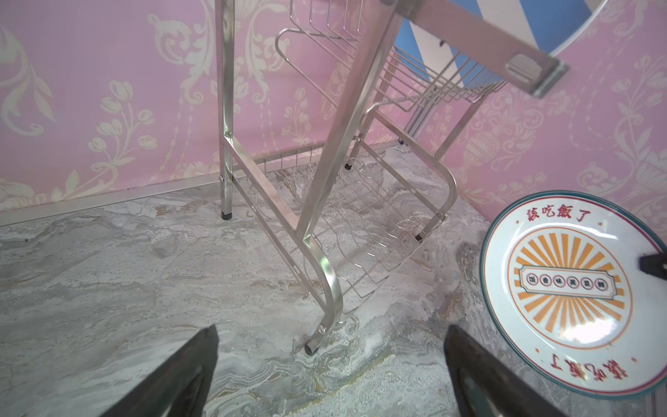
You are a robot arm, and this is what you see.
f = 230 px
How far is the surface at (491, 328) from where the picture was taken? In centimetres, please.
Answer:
about 41.4 centimetres
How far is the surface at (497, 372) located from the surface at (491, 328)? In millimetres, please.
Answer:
about 446 millimetres
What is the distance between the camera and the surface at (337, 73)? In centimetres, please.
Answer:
about 46.6 centimetres
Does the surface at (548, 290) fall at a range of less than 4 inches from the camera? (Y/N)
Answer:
N
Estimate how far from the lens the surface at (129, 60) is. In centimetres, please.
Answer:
about 27.4 centimetres
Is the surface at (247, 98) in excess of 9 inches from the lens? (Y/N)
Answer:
Y
